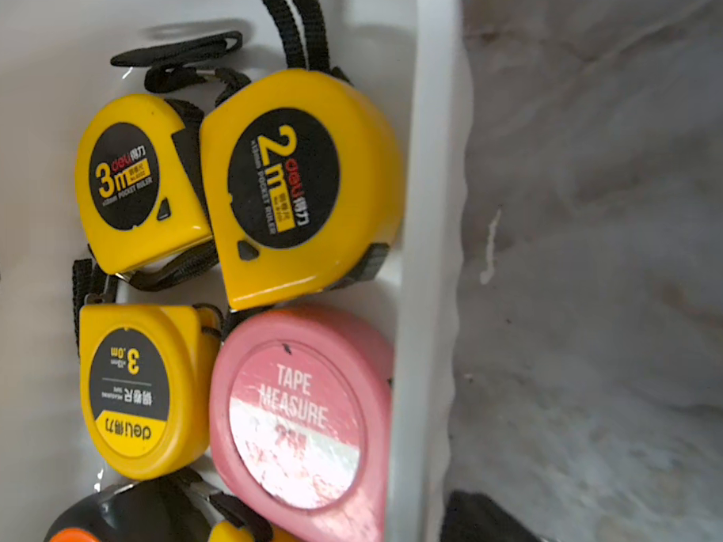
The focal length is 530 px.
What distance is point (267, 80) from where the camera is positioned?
13.6 centimetres

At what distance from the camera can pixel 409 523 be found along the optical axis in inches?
4.03

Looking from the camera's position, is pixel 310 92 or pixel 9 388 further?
pixel 9 388

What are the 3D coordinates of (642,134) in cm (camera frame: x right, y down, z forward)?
(5.8, -2.9, 14.1)

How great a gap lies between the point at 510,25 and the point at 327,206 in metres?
0.064

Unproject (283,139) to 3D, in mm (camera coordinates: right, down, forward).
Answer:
(-20, -31, 135)

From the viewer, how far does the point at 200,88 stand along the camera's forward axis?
0.566ft

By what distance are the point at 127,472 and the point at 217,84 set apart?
0.401ft

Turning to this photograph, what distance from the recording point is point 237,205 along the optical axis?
0.141 m

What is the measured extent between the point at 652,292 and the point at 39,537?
0.682 feet

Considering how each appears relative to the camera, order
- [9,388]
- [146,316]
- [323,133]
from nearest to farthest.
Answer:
[323,133] → [146,316] → [9,388]

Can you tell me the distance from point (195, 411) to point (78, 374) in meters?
0.081

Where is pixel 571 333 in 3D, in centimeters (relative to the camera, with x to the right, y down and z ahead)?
(4.6, 1.3, 14.9)

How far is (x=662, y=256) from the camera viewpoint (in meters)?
0.141

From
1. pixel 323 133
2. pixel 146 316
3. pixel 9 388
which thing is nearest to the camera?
pixel 323 133

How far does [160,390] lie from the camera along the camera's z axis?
0.502ft

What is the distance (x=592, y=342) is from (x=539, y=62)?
63 millimetres

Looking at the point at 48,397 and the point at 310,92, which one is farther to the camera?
the point at 48,397

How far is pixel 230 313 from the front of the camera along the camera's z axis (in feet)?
0.538

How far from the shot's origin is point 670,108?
13.9 cm

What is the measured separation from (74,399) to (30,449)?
24 mm

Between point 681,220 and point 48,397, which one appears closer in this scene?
point 681,220

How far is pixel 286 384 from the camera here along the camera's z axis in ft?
0.457
